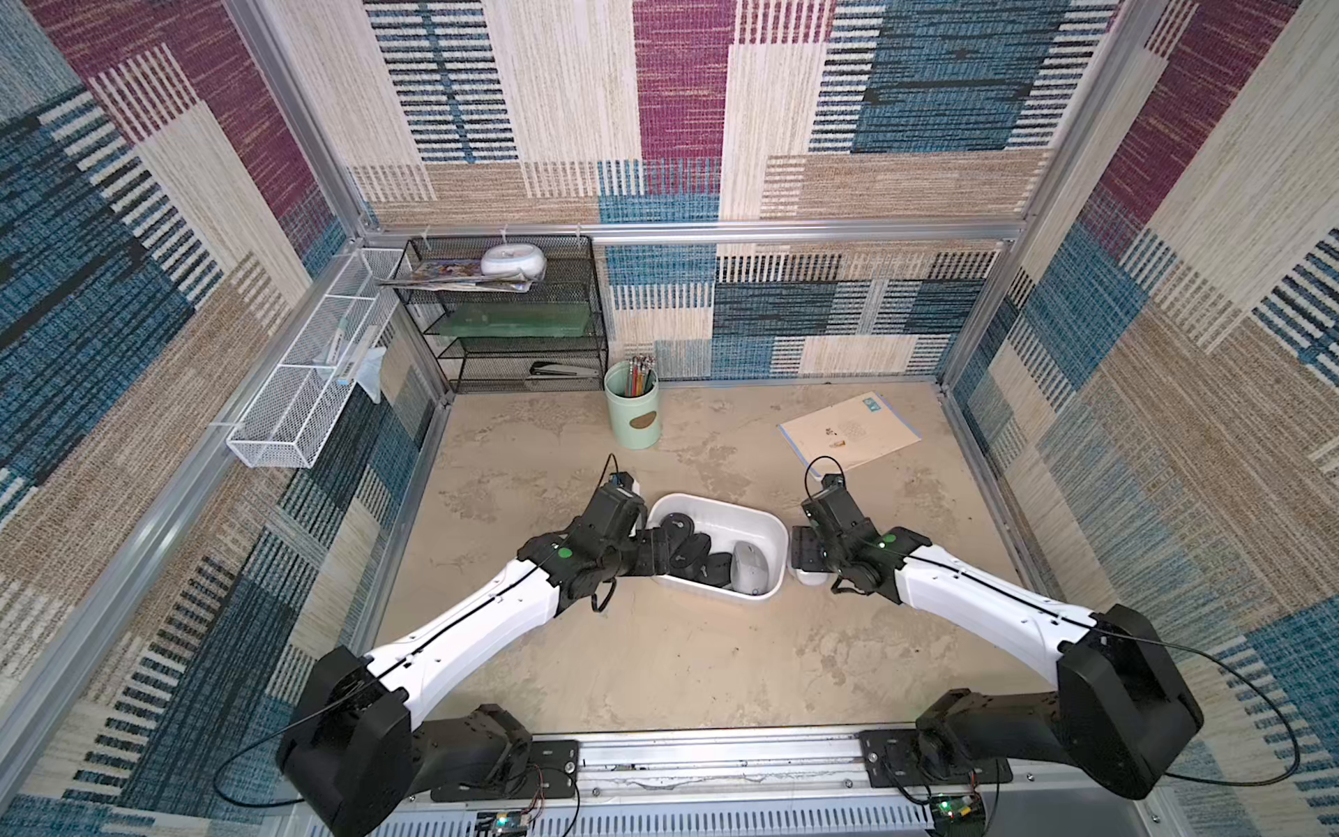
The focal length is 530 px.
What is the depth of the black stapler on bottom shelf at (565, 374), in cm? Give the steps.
Endpoints: (532, 375), (598, 374)
True size ≈ 14.2 cm
Apparent size = √((598 - 532)² + (375 - 374)²) = 66 px
Distance = focal length · true size / apparent size = 530 · 14.2 / 66 = 114.0 cm
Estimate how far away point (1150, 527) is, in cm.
74.6
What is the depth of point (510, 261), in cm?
88.9
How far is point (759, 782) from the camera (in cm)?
74.0
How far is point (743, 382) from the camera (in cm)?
127.0
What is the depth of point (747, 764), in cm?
76.5
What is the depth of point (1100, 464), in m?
0.83
